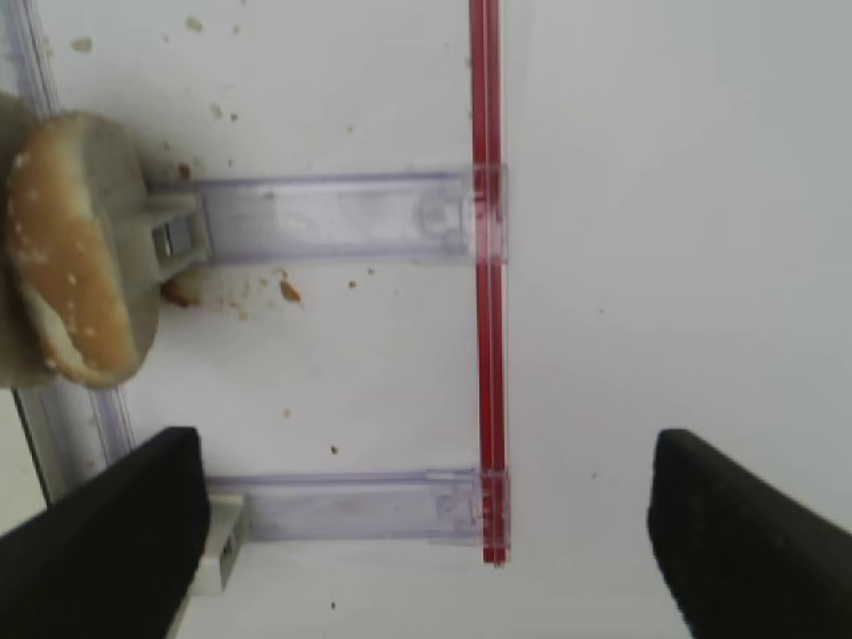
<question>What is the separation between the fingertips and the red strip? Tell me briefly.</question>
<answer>About 177 mm.</answer>
